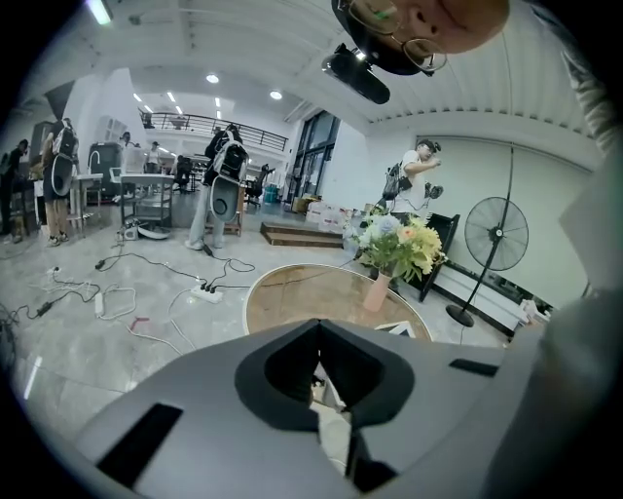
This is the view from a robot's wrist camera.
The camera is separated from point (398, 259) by 32 centimetres.
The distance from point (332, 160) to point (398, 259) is 451 centimetres.
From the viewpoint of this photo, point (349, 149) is 337 centimetres away.
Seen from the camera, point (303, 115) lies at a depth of 564 centimetres.
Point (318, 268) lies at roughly 68 centimetres from the camera.
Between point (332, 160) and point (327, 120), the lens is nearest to point (332, 160).
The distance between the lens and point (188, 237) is 161 centimetres.
